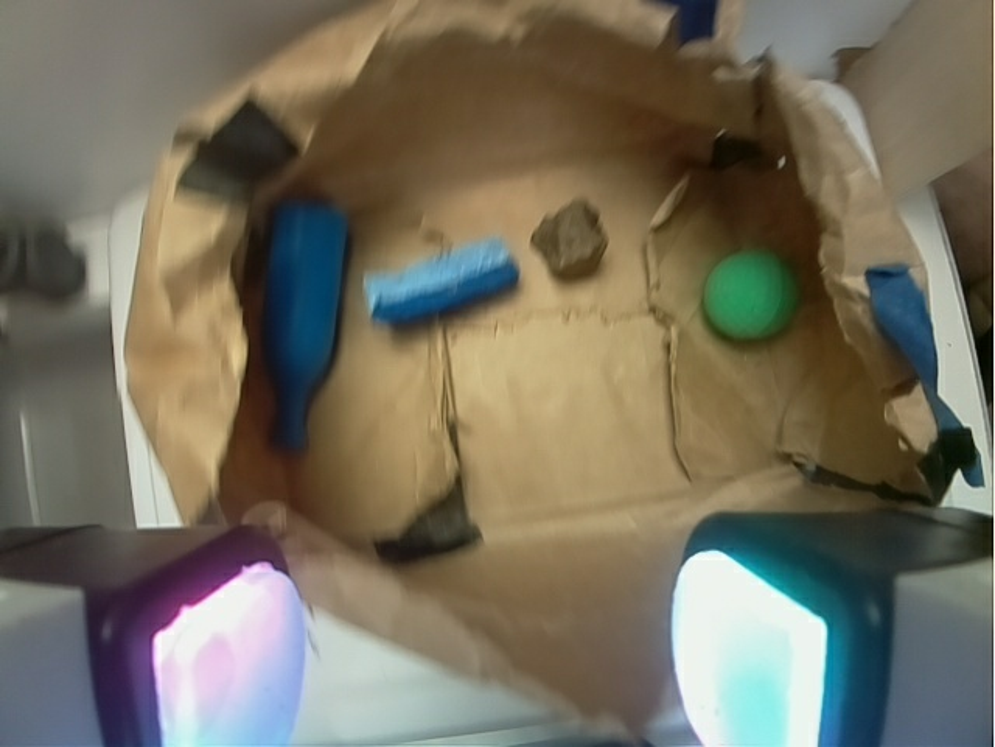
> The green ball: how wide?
38 millimeters.
